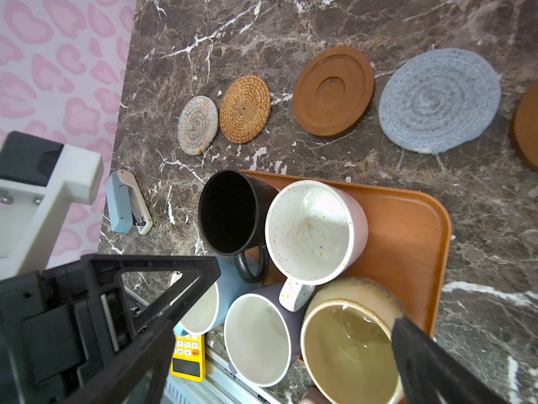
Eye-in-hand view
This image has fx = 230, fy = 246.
If the gripper must move toward the glossy black mug, should it shift right or left in the camera image?

Left.

Is the part of the orange-brown rectangular tray near (403, 258) lost if only the right half of the frame is kept?

No.

